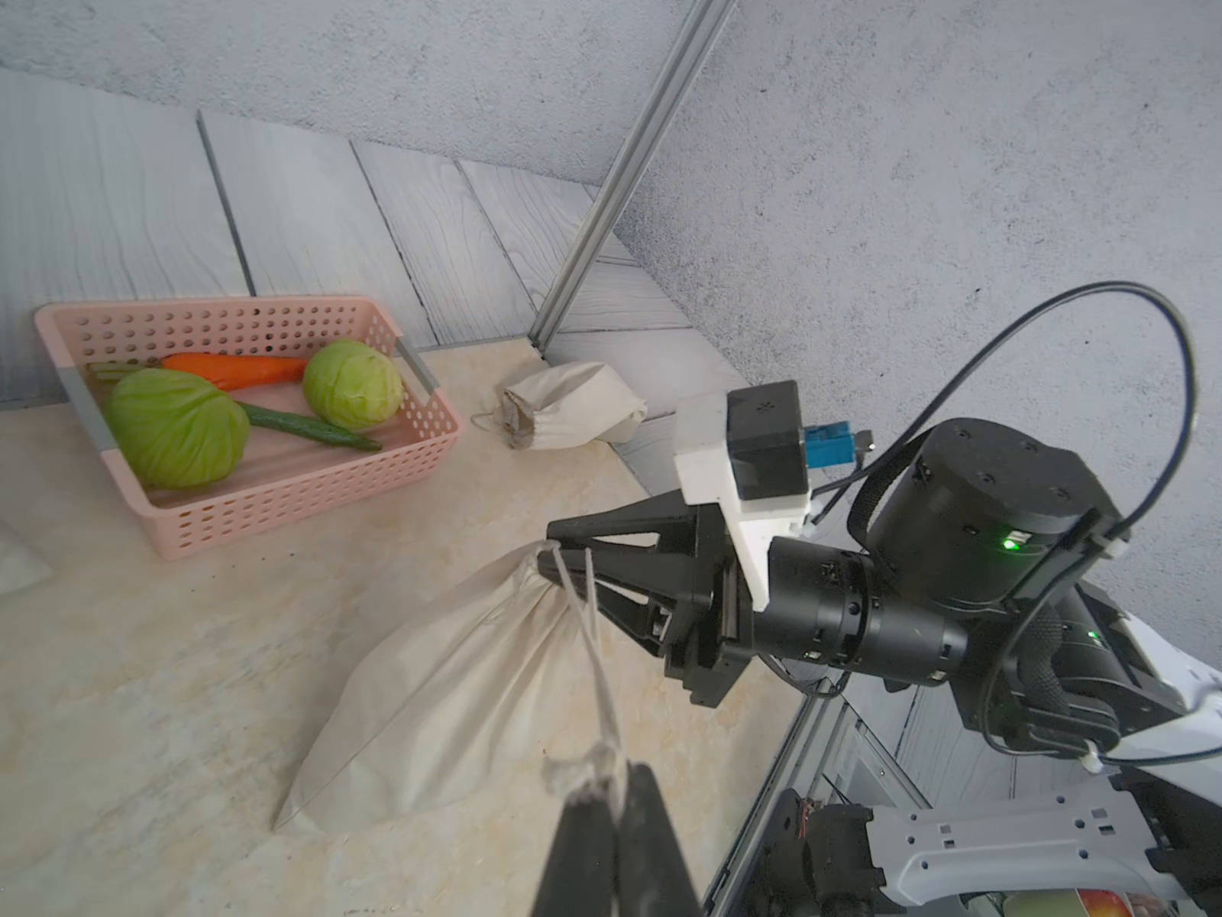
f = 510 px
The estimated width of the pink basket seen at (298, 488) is 11.6 inches.
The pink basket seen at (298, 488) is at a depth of 17.9 inches.
